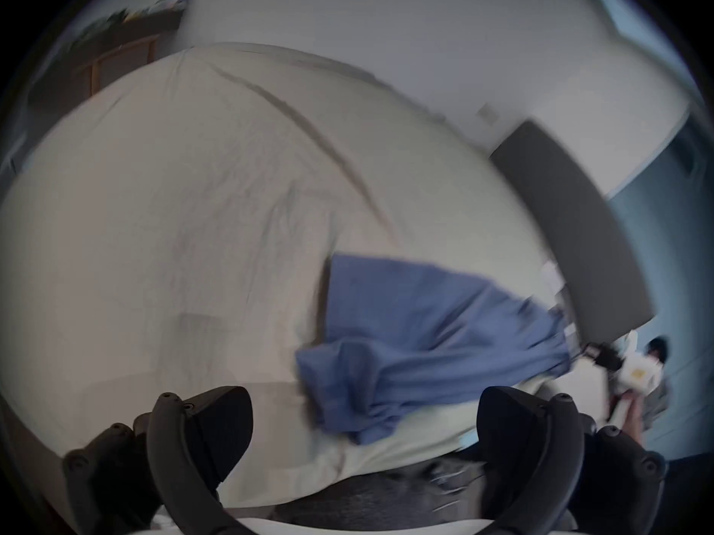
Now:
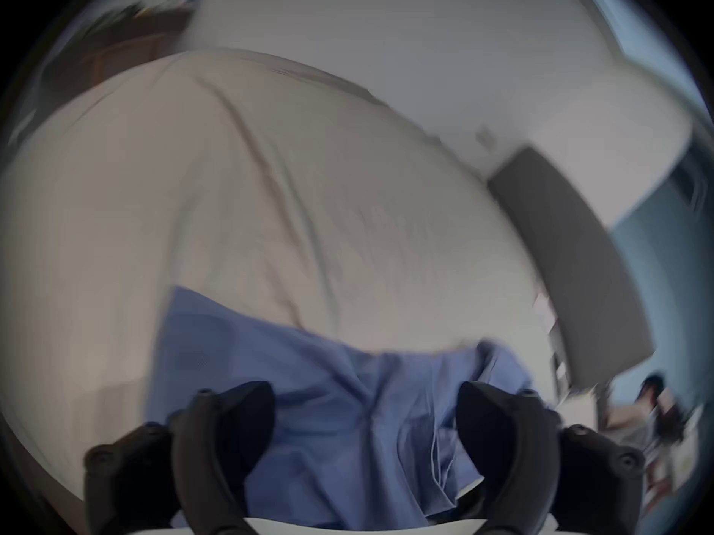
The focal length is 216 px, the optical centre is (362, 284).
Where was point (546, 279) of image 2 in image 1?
[552, 246]
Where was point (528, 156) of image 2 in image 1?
[527, 128]
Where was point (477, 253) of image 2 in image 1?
[490, 224]
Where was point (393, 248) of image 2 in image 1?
[433, 222]
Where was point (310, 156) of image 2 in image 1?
[356, 149]
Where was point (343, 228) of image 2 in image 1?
[399, 209]
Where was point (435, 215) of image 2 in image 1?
[455, 193]
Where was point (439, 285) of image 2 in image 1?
[467, 250]
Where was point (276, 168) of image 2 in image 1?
[337, 161]
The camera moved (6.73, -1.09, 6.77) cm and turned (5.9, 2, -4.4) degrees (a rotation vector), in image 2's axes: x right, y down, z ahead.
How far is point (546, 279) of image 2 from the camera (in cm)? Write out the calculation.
Same point in image 1: (552, 246)
Lens distortion: too large to triangulate
Depth ≈ 87.1 cm
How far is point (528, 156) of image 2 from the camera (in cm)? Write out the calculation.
Same point in image 1: (527, 128)
Lens distortion: too large to triangulate
Depth ≈ 101.8 cm
